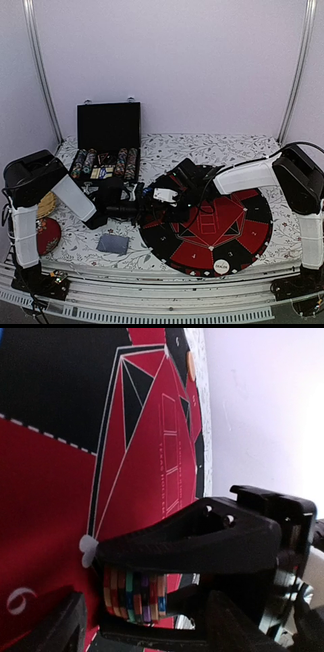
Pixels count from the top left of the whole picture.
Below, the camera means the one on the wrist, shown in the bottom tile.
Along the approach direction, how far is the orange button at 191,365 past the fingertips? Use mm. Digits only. 307
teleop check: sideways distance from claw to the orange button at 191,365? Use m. 0.071 to the right
